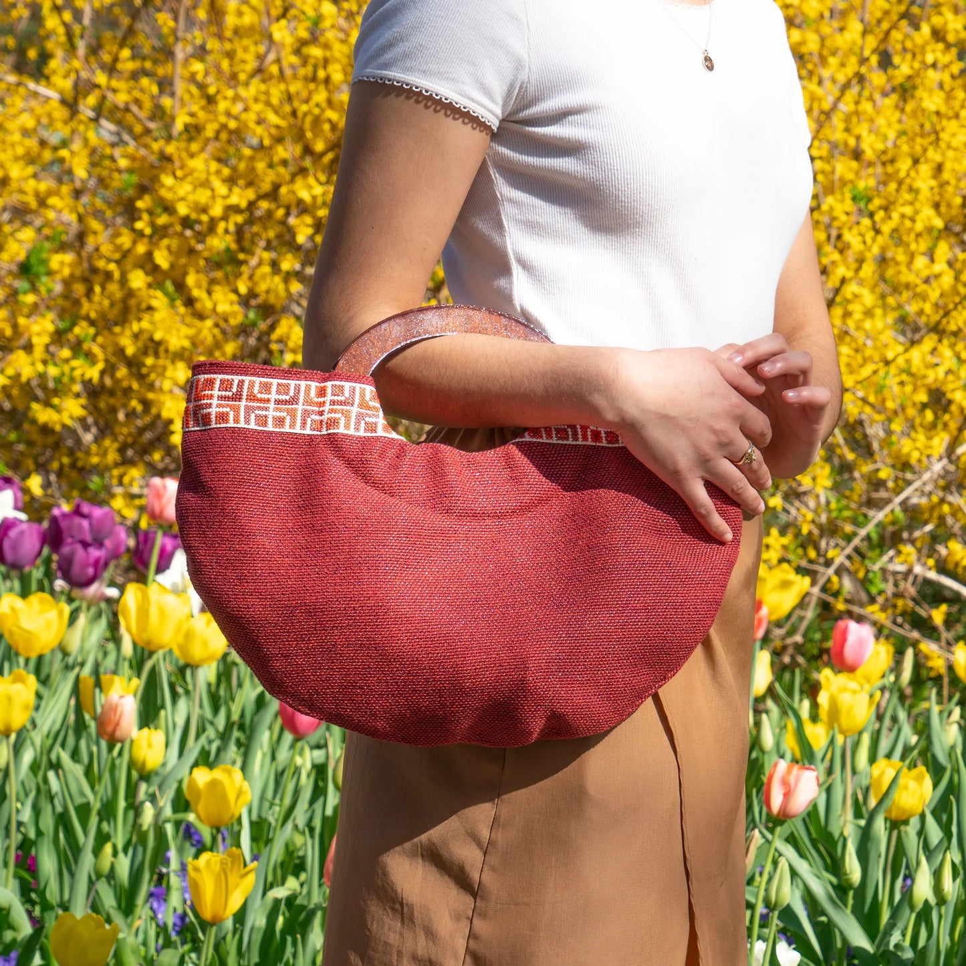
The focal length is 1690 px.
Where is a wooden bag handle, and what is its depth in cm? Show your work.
Location: (429, 329)
Edge pixels: (340, 355), (537, 329)
Size in the image = sqrt((537 - 340)^2 + (355 - 329)^2) = 199 px
Actual size: about 14.3 cm
Depth = focal length * actual size / size in the image = 1690 * 14.3 / 199 = 121.4 cm
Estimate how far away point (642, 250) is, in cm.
125.3
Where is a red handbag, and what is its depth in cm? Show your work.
Location: (434, 557)
Edge pixels: (184, 475), (701, 638)
Size in the image = sqrt((701 - 184)^2 + (638 - 475)^2) = 542 px
Actual size: about 37.2 cm
Depth = focal length * actual size / size in the image = 1690 * 37.2 / 542 = 116.0 cm
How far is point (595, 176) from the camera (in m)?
1.225
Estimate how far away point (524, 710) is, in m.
1.164
